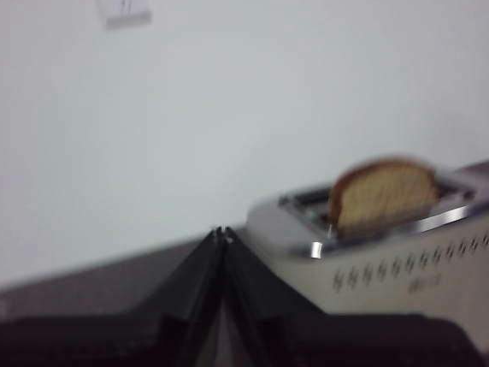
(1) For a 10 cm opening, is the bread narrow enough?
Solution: Yes
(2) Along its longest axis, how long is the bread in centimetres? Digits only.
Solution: 10.0
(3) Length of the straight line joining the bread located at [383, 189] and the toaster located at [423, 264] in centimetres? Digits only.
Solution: 7.4
